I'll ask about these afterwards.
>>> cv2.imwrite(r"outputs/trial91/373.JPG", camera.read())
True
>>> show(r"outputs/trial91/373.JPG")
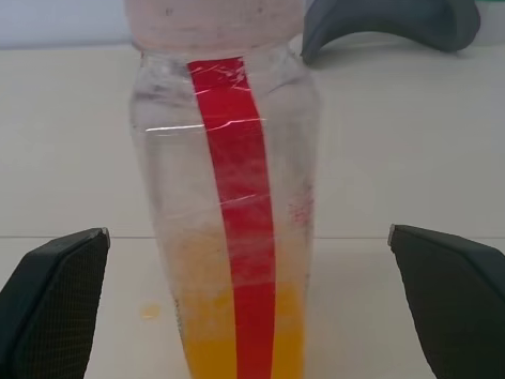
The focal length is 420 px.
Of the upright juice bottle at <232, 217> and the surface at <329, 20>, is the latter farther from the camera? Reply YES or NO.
YES
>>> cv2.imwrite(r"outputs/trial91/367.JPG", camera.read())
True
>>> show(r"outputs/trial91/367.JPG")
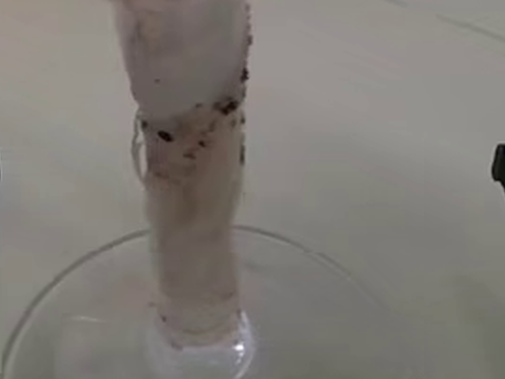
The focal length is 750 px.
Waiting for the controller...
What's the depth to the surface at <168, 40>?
around 7.0 cm
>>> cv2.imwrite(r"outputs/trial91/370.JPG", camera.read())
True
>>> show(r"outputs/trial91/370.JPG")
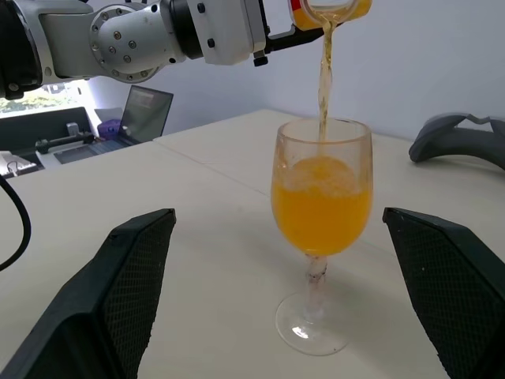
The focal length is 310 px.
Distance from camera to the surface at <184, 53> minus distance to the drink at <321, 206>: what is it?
around 5.5 cm
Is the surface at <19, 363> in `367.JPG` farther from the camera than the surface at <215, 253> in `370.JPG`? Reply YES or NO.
NO
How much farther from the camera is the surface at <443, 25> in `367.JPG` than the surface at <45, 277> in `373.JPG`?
13.2 cm
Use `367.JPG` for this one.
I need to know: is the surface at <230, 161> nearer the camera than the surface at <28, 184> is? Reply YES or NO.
YES
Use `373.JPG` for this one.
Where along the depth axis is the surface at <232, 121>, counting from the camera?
around 8.9 cm
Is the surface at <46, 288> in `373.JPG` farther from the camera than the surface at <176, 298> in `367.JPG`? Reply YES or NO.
NO
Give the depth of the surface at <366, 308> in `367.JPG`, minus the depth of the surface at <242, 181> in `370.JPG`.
-38.2 cm
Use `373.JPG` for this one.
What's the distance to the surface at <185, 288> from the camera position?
around 11.6 cm
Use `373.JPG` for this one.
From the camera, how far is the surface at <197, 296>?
around 11.7 cm
